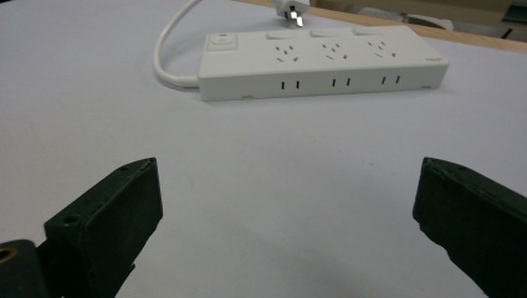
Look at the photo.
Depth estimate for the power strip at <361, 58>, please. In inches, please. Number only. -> 9.2
